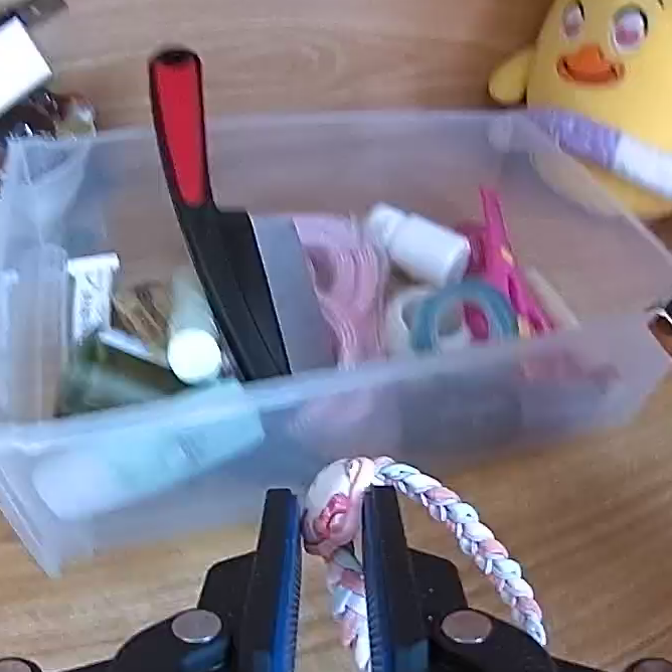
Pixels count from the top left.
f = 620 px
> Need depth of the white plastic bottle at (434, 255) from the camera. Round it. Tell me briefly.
Close to 11 inches.
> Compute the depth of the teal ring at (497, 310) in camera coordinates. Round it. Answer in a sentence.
It's roughly 9 inches from the lens.
